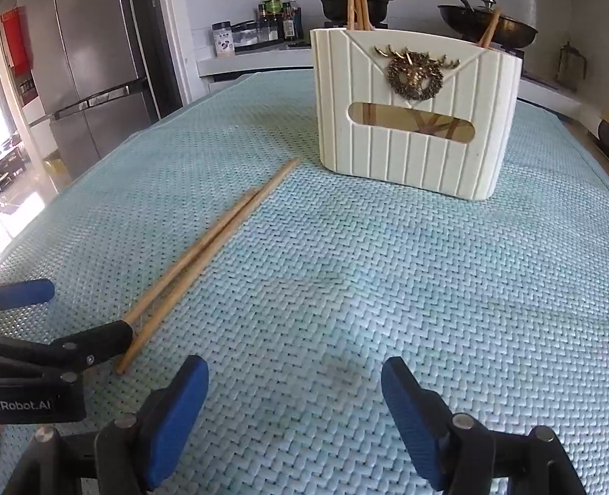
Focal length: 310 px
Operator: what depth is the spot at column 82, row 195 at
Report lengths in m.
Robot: 0.30 m.
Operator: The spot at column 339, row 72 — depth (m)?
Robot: 0.20 m.
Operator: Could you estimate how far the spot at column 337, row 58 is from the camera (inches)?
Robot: 8 in.
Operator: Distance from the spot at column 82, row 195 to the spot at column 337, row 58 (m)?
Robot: 0.33 m.
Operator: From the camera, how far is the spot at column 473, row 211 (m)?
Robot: 0.21 m.
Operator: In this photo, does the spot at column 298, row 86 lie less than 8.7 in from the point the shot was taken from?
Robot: No.
